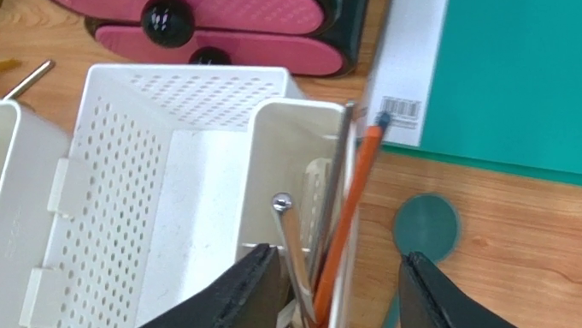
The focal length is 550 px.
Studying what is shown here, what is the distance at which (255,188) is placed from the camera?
244mm

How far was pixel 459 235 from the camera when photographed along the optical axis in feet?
1.089

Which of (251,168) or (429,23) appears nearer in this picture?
(251,168)

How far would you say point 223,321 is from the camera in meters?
0.094

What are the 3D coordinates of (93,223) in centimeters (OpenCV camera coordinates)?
(-11.5, 3.6, 33.3)

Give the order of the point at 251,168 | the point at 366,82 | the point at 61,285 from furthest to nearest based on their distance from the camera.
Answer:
1. the point at 366,82
2. the point at 61,285
3. the point at 251,168

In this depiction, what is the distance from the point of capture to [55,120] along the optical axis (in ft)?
1.490

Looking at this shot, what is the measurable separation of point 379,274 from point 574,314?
12.0 cm

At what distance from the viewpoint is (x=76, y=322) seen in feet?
1.055

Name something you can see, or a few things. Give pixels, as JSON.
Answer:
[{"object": "orange chopstick", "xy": [341, 236]}]

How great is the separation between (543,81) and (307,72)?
15.8cm

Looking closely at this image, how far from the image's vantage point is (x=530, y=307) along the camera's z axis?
0.317 m

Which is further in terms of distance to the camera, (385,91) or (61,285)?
(385,91)

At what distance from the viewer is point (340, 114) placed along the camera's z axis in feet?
0.780

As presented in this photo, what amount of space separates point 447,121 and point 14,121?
0.250 m

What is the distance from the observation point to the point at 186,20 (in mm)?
328

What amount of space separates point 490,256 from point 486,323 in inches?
10.28

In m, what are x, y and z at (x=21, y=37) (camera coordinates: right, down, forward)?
(-0.225, -0.106, 0.491)
